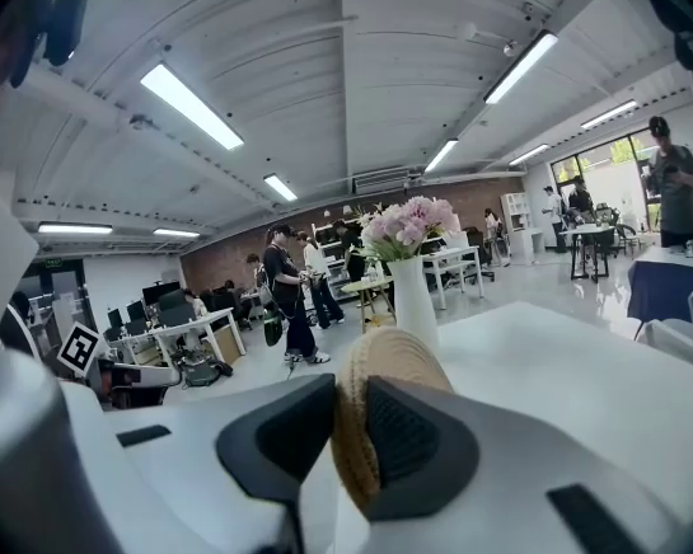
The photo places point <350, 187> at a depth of 440 cm.
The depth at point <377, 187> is 440 cm.
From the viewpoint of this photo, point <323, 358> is 201 cm away.
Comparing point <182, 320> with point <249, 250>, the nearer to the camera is point <182, 320>.
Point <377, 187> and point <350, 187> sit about 65 cm from each other.
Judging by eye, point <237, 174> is 284 cm from the camera.
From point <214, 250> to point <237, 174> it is 289 cm.
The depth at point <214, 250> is 481 cm.
